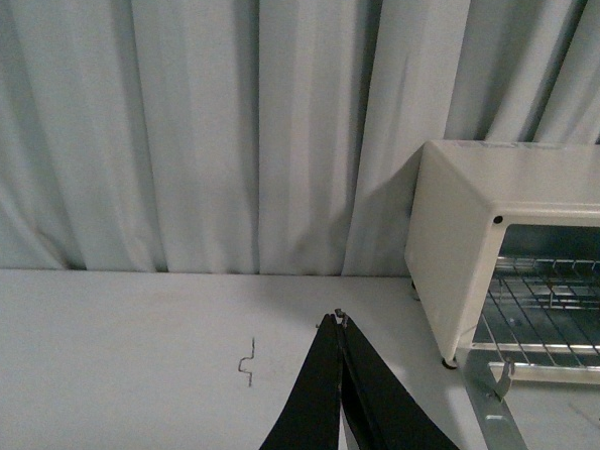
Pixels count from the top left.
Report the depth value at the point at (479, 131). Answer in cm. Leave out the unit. 49.8
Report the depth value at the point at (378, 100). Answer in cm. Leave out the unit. 45.1
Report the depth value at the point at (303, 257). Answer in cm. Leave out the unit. 56.7
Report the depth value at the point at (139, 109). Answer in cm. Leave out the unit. 46.7
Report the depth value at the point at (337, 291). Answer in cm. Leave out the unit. 54.4
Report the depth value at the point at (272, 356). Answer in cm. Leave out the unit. 43.5
